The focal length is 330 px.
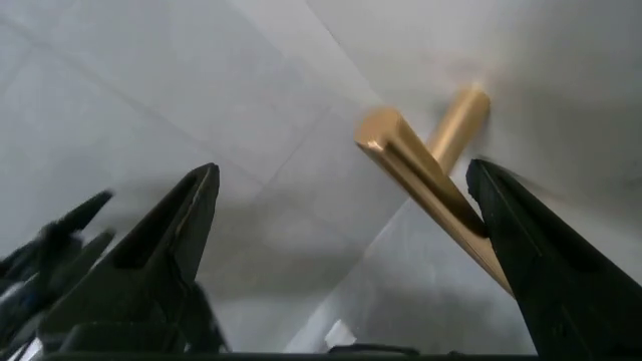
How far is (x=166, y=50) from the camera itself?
439 mm

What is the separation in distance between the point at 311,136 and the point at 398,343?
0.51 meters

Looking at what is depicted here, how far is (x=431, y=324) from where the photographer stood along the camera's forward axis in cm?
71.1

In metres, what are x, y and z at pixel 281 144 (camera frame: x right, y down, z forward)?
(-0.069, -0.062, 0.595)

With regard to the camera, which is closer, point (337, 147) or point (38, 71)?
point (38, 71)

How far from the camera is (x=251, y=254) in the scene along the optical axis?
0.73 metres

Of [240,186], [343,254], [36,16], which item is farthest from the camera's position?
[343,254]

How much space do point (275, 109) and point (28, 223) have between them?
41.0 centimetres

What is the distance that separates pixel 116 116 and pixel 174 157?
0.341 feet

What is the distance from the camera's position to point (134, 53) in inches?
16.77

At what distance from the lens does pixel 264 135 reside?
0.57 m

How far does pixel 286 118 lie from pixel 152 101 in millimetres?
208

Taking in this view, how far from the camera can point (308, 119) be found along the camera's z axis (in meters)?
0.59

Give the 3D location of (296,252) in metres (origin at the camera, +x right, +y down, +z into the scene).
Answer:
(-0.055, 0.175, 0.784)

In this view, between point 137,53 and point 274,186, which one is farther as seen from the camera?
point 274,186

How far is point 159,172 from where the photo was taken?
1.768 feet

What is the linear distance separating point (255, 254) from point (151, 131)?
35.6 cm

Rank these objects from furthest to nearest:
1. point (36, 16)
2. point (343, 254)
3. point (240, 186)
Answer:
point (343, 254) → point (240, 186) → point (36, 16)

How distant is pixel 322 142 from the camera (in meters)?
0.63

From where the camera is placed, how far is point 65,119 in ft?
1.44

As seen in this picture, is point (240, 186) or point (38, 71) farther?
point (240, 186)

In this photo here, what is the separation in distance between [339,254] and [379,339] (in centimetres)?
22.1

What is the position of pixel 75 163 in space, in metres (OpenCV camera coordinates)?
(-0.356, -0.022, 0.475)
